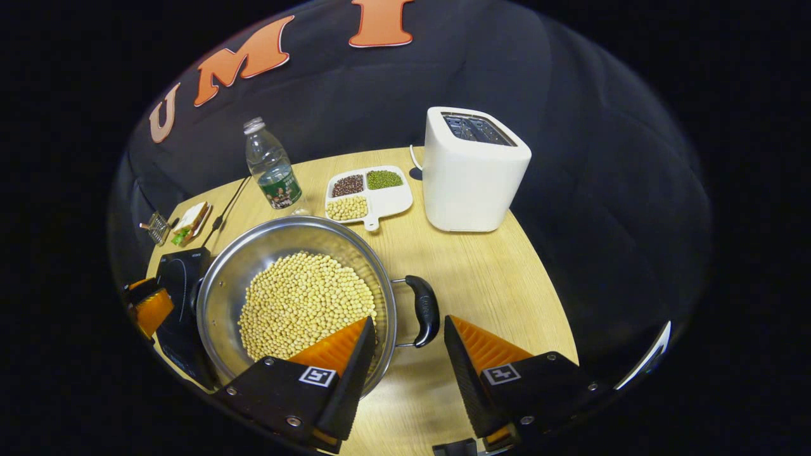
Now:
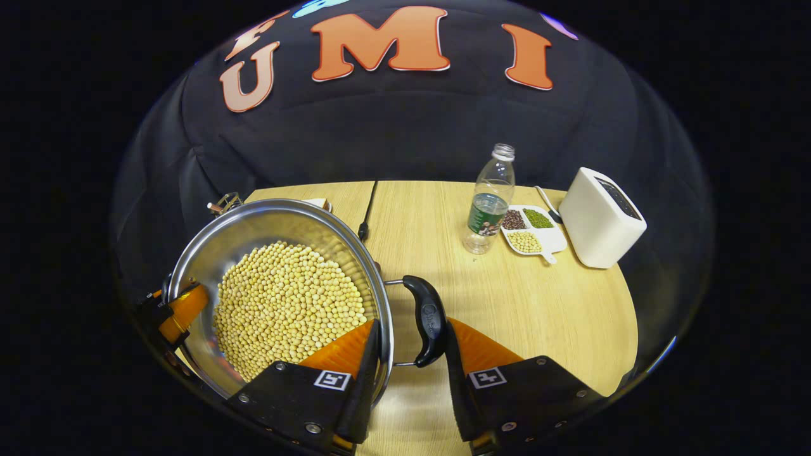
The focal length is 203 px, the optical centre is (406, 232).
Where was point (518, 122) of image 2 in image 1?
[374, 83]
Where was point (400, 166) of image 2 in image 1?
hidden
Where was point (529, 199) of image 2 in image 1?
[392, 160]
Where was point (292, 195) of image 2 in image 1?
[196, 202]
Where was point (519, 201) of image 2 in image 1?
[375, 163]
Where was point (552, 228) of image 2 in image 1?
[399, 187]
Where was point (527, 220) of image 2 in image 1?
[366, 182]
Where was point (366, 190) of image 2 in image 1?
[237, 187]
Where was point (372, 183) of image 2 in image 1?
[243, 180]
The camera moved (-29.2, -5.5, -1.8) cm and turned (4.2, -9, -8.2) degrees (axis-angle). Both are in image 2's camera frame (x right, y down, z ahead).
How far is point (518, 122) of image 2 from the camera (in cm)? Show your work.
Same point in image 1: (374, 83)
Lens distortion: too large to triangulate
Estimated depth ≈ 45.6 cm
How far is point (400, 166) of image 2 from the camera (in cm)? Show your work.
Same point in image 1: hidden, so can't triangulate
Estimated depth ≈ 61.0 cm
